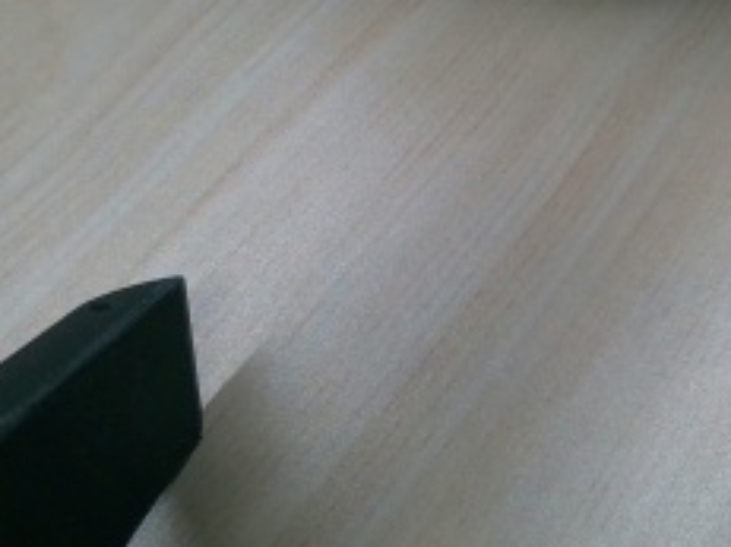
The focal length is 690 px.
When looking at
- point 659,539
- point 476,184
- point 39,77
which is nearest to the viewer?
point 659,539

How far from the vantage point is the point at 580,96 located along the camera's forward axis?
12.2cm

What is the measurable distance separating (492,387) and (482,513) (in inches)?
0.71

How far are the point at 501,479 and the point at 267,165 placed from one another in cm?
6.6

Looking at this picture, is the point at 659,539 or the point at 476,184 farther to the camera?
the point at 476,184

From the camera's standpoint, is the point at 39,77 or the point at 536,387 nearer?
the point at 536,387

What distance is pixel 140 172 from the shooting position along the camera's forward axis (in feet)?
0.412

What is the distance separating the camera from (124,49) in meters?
0.138

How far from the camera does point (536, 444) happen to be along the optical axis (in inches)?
3.82

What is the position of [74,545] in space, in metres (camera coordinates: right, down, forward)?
(-0.025, 0.024, 0.065)

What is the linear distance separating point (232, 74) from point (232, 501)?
0.077 metres

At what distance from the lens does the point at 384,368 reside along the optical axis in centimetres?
10.5

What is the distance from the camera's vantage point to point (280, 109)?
128 millimetres

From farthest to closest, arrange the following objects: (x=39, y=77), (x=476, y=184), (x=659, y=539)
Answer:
(x=39, y=77) > (x=476, y=184) > (x=659, y=539)

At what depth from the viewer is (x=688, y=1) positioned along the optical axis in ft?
0.421

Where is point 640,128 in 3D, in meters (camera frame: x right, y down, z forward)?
(0.049, -0.026, 0.117)

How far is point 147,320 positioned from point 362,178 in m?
0.053

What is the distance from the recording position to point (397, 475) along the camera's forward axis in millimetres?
98

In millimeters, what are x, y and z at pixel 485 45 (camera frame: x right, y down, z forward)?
(23, -44, 129)

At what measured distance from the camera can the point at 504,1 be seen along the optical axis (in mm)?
133

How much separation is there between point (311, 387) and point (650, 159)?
0.069 metres

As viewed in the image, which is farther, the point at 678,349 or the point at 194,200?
the point at 194,200

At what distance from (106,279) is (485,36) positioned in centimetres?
8.1
